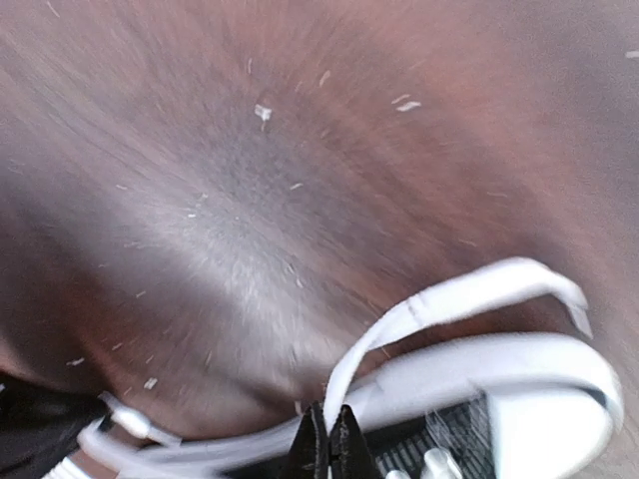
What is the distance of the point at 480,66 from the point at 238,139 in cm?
8.8

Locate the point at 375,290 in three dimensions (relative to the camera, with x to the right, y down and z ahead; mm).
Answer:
(18, 19, 118)

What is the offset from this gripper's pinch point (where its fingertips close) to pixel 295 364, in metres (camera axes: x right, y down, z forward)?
(-0.013, -0.004, 0.035)

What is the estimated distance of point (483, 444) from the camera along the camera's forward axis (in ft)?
0.272

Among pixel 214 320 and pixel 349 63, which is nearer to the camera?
pixel 349 63

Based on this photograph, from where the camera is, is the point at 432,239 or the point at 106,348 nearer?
the point at 432,239

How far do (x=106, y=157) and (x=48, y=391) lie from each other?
5.08 inches

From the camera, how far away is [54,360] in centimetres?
14.6

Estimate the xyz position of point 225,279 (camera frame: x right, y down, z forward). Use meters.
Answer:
(-0.037, 0.016, 0.122)

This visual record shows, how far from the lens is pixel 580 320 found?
0.369 feet

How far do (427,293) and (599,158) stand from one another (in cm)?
8.8

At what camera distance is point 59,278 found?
132 millimetres

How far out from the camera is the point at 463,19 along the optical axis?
3.73 inches

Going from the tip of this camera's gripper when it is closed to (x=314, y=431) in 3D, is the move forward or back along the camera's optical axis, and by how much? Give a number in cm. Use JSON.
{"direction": "back", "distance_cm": 1.7}

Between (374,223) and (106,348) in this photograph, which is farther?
(106,348)

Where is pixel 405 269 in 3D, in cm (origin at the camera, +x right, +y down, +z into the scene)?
(2.8, 1.1, 11.5)

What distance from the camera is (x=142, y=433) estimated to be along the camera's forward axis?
0.148 meters

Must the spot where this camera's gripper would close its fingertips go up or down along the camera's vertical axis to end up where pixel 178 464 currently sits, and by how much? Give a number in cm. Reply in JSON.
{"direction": "down", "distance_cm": 5.5}

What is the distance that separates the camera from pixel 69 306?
135mm

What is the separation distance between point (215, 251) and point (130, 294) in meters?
0.049

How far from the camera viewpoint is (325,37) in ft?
0.331

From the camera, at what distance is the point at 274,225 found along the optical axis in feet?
0.381

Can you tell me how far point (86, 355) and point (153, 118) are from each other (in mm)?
127

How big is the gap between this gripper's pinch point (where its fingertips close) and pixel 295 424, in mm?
50
